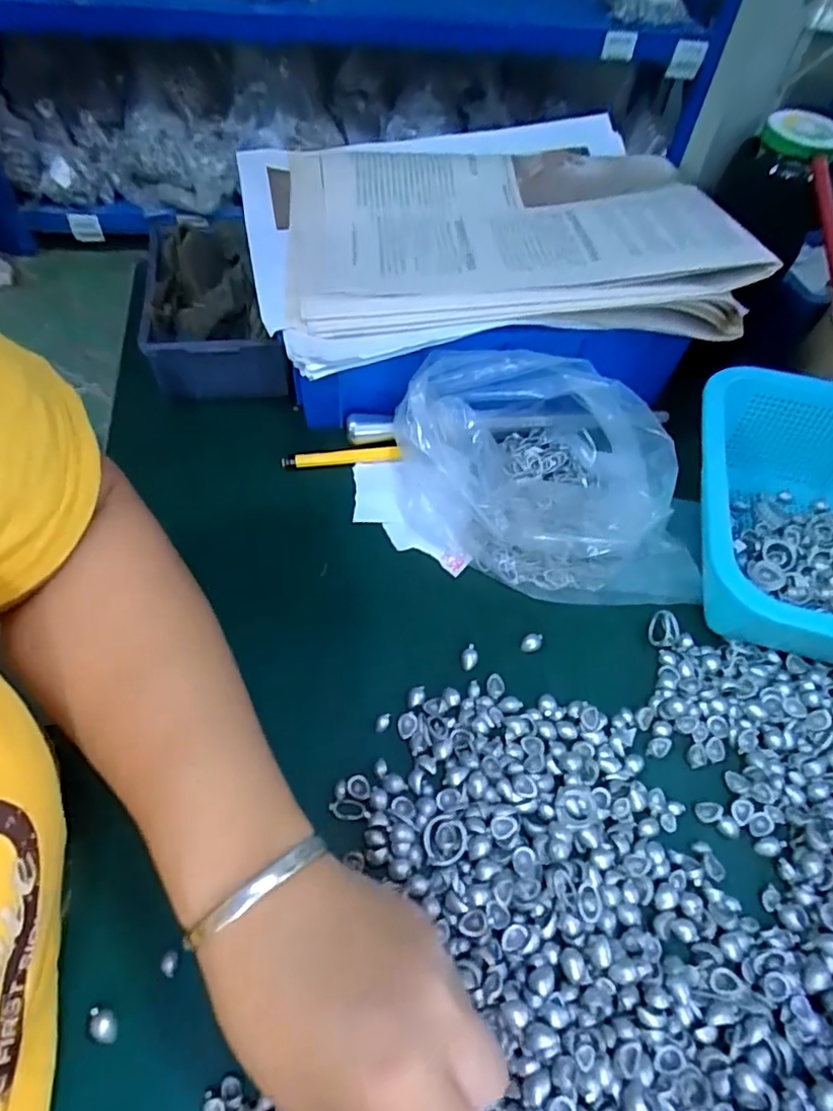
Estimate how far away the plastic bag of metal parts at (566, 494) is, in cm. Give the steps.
Edges: (399, 473), (678, 473)
Real span ≈ 17.0 cm
Apparent span = 678 - 399 = 279 px
Focal length ≈ 610 px
Distance = focal length · real span / apparent span = 610 · 17.0 / 279 = 37.2 cm
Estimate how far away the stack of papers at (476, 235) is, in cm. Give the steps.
Edges: (257, 302), (771, 253)
Real span ≈ 34.2 cm
Apparent span = √((771 - 257)² + (302 - 253)²) = 516 px
Distance = focal length · real span / apparent span = 610 · 34.2 / 516 = 40.4 cm
